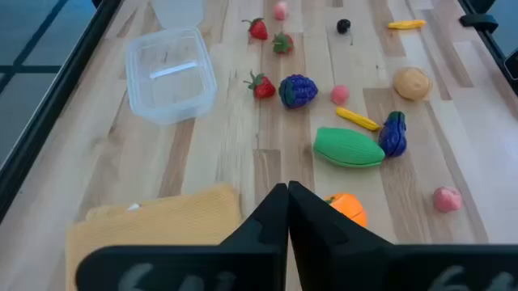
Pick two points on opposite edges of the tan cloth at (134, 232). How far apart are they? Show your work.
Actual span ≈ 18.1 cm
Endpoints: (66, 255), (238, 199)
Apparent span = √((238 - 66)² + (255 - 199)²) = 181 px
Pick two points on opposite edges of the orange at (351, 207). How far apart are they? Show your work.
Actual span ≈ 4.2 cm
Endpoints: (333, 195), (367, 217)
Apparent span = √((367 - 333)² + (217 - 195)²) = 40 px
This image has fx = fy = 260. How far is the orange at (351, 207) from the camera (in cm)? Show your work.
Depth = focal length × actual span / apparent span = 260 × 4.2 / 40 = 27.3 cm
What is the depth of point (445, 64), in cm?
44.3
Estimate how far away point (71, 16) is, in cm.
196.4
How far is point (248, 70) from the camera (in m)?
0.453
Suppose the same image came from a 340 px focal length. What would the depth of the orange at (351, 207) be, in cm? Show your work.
Depth = focal length × actual span / apparent span = 340 × 4.2 / 40 = 35.7 cm
